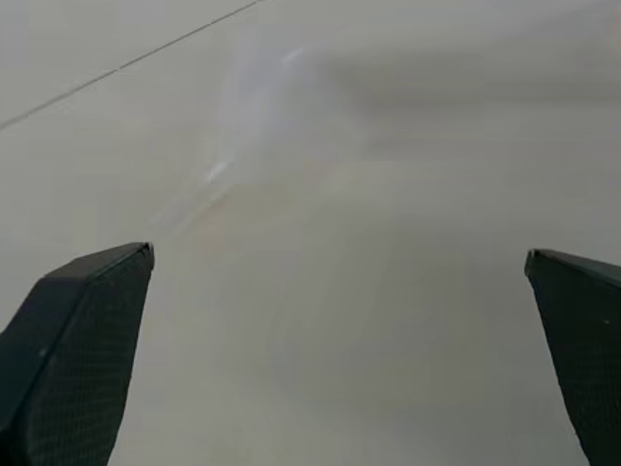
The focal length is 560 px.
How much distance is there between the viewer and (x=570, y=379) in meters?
0.09

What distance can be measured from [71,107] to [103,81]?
0.062 feet

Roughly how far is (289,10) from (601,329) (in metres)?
0.22

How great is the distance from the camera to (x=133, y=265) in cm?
8.8

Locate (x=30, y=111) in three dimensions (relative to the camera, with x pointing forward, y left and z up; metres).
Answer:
(0.218, 0.110, 0.048)

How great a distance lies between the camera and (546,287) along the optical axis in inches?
3.85

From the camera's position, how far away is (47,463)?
6.0 centimetres

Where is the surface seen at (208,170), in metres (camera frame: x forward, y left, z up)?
(0.189, 0.034, 0.021)

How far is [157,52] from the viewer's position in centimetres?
24.1

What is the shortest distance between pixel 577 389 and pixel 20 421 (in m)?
0.08

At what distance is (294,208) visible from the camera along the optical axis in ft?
0.58

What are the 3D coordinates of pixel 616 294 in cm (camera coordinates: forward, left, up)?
(7.5, -4.1, -0.8)

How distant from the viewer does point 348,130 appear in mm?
200

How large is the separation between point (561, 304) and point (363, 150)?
112mm

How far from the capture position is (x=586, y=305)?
0.08m

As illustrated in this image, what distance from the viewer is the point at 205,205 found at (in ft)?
0.58

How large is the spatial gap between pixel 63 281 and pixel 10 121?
17.3 cm
